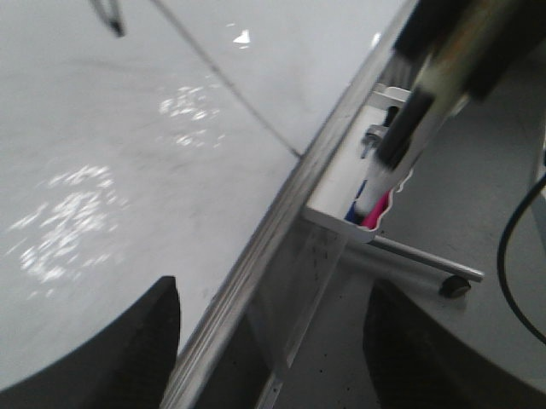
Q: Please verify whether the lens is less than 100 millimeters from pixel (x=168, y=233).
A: No.
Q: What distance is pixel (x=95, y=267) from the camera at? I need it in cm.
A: Depth: 20.1 centimeters.
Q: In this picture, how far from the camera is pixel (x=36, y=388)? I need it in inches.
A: Depth: 2.4 inches.
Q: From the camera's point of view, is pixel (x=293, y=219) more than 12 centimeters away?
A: Yes.
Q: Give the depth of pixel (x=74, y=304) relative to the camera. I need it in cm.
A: It's roughly 19.3 centimeters from the lens.
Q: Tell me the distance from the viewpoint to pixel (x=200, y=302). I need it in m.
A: I'd say 0.230 meters.
